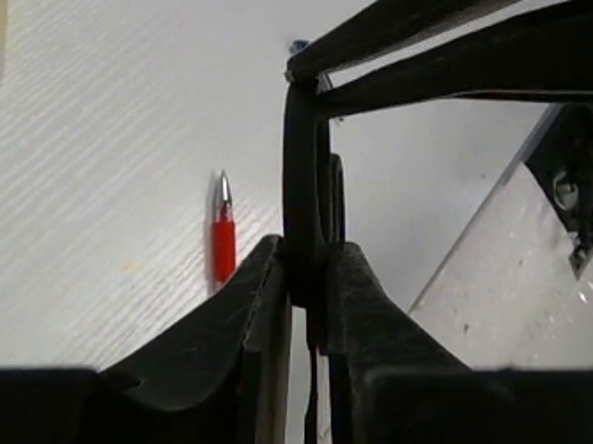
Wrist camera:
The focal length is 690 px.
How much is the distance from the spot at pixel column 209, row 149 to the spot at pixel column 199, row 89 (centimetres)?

Around 3.0 cm.

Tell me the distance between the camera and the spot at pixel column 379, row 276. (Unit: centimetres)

40.4 cm or so.

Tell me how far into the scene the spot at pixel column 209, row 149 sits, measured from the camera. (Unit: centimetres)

Somewhere near 34.3 cm.

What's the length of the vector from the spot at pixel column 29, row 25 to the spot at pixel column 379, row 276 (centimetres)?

Roughly 22.6 cm.

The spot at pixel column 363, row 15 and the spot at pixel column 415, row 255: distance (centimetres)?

Best guess: 30.7 cm.

